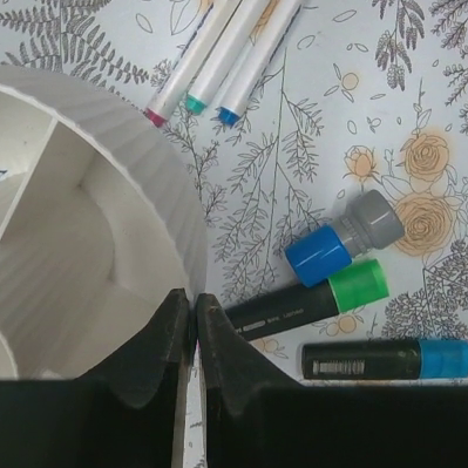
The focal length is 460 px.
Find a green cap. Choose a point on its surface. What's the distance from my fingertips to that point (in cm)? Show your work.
Where the fingertips would meet: at (193, 301), depth: about 14.9 cm
Green cap: at (359, 285), depth: about 27.6 cm
Ahead = object depth - fingertip depth = 27.6 - 14.9 = 12.7 cm
Right of the fingertips: about 9.9 cm
Down from the fingertips: about 0.6 cm
Distance = sqrt(ahead^2 + right^2 + down^2) = sqrt(12.7^2 + 9.9^2 + 0.6^2) = 16.1 cm
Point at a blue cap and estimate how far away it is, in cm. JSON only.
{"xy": [445, 358], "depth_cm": 28.8}
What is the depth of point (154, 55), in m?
0.258
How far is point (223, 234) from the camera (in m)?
0.285
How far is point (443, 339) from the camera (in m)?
0.303
